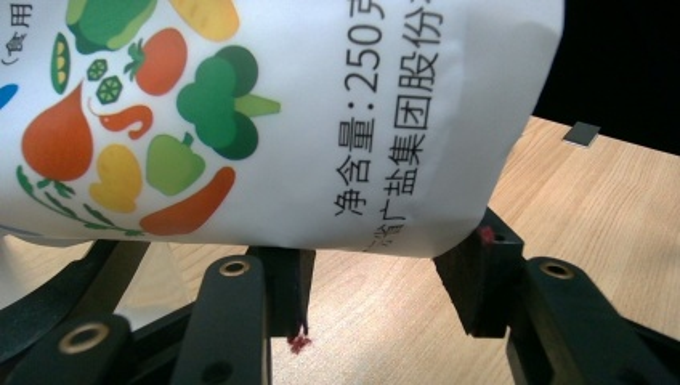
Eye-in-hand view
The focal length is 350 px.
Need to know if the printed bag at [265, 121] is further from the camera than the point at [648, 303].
No
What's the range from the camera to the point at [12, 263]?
Approximately 19.9 cm
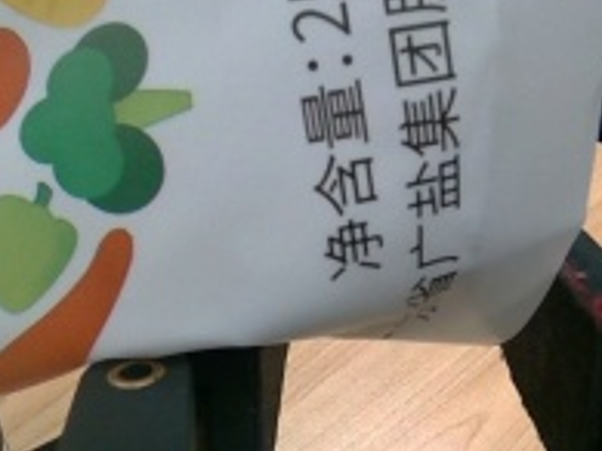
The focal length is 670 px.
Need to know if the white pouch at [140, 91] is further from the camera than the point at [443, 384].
No
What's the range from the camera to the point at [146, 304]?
Approximately 6.6 cm
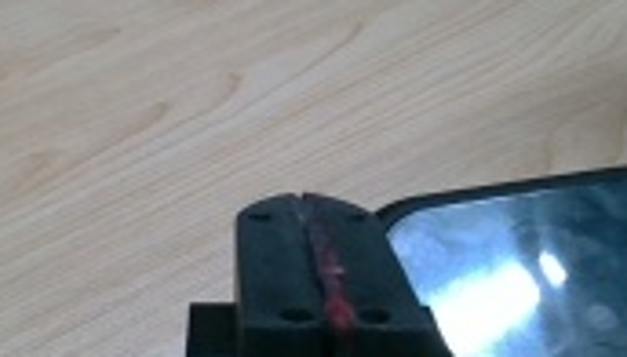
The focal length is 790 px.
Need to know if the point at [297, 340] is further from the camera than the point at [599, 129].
No
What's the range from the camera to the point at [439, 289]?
Approximately 11.9 cm
